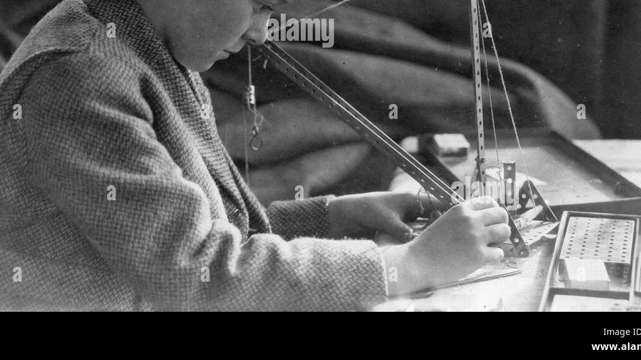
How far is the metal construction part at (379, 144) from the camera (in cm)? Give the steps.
Edges: (265, 42), (529, 251)
True size ~ 37.5 cm
Apparent size = sqrt((529 - 265)**2 + (251 - 42)**2) = 337 px
Focal length ~ 840 px
Depth = focal length * true size / apparent size = 840 * 37.5 / 337 = 93.5 cm
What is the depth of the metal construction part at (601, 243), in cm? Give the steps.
Edges: (563, 237), (634, 243)
True size ~ 7.8 cm
Apparent size = sqrt((634 - 563)**2 + (243 - 237)**2) = 71 px
Depth = focal length * true size / apparent size = 840 * 7.8 / 71 = 92.3 cm
